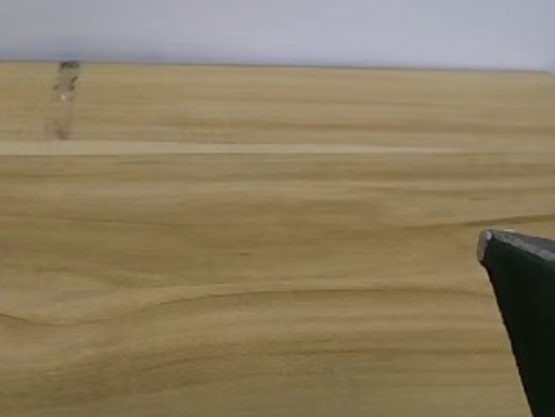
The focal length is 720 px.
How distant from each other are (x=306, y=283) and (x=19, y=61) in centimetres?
17.4

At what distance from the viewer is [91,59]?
0.347 meters

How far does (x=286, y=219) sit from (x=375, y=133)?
0.082 meters

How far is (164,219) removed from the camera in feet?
0.890

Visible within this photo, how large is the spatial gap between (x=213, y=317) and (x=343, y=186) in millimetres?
94

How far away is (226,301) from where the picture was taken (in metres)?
0.250

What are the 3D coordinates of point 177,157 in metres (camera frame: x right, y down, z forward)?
(-0.043, -0.022, 0.299)

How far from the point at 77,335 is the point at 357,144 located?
0.164 m

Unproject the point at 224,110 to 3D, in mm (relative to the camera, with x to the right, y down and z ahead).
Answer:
(-25, -46, 330)

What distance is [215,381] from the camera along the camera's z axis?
0.746 feet

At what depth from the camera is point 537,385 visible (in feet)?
0.306

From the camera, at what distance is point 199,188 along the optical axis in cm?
28.9

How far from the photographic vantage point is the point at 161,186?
0.931 feet

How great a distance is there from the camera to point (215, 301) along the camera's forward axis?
0.249m

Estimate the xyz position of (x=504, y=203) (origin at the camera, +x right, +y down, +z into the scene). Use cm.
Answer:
(9.8, -0.3, 32.8)

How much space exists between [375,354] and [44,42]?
0.213 metres

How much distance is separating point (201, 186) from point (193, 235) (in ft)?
0.092

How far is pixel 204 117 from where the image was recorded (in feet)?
1.062
